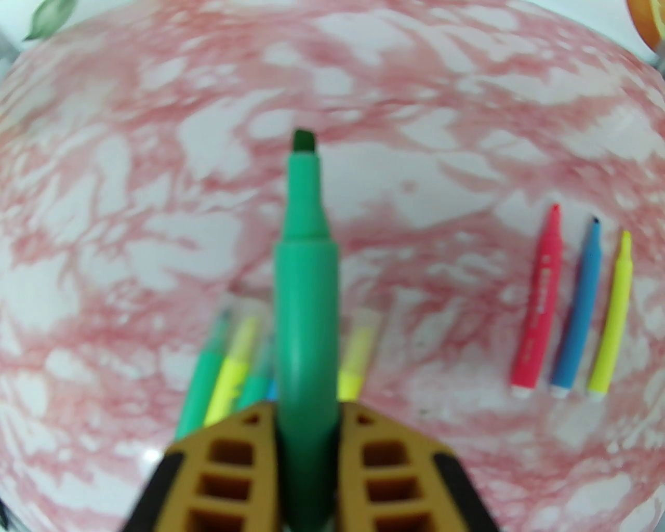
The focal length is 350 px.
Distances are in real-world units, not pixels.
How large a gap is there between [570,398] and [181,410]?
248 millimetres

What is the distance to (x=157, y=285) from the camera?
0.691 ft

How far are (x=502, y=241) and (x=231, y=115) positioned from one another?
8.03 inches

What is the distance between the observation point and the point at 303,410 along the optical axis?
0.068 m

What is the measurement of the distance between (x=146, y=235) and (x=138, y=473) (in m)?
0.172

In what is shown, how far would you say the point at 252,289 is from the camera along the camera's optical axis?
20.1cm

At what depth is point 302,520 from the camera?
6.8 cm

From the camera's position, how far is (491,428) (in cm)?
16.0

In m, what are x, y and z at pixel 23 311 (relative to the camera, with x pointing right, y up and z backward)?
(-0.263, -0.055, -0.225)

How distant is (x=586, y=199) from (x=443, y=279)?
0.133 m

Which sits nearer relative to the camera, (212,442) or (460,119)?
(212,442)

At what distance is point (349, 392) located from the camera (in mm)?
167

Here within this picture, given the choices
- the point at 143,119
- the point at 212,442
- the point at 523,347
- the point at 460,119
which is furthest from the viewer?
the point at 143,119

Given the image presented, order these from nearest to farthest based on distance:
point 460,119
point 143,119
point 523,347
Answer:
point 523,347, point 460,119, point 143,119

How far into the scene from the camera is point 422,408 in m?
0.171

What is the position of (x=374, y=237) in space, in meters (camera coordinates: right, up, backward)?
(0.036, 0.008, -0.199)

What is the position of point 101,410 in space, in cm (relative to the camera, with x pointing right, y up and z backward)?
(-15.1, -11.4, -19.4)

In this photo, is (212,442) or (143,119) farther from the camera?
(143,119)

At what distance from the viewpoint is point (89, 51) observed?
31.0cm

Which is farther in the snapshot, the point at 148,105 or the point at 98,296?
the point at 148,105

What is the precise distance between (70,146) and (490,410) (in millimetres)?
402

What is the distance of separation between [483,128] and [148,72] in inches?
11.60

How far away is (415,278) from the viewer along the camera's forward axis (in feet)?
0.623
